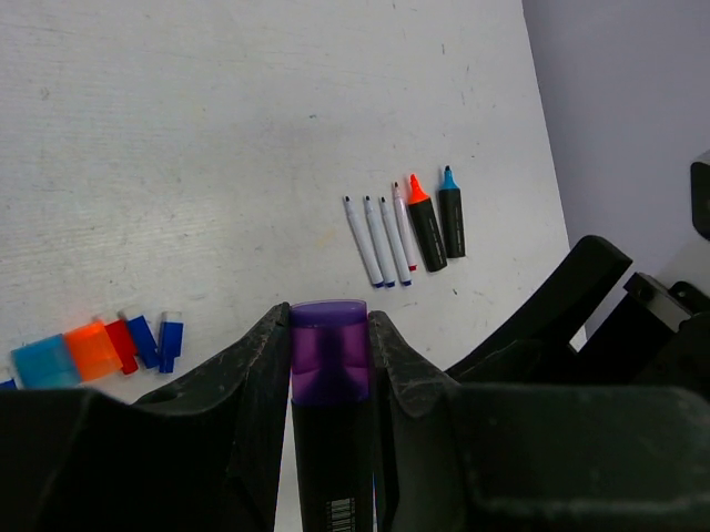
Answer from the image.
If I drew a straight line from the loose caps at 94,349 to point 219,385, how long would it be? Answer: Roughly 8.1 inches.
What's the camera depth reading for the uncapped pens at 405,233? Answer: Roughly 16.6 inches.
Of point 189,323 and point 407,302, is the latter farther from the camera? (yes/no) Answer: Yes.
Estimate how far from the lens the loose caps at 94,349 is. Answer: Roughly 9.8 inches.
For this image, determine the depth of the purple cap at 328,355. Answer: Roughly 4.9 inches.
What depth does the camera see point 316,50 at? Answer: Roughly 15.2 inches.
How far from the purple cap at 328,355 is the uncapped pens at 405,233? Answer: Roughly 12.3 inches.
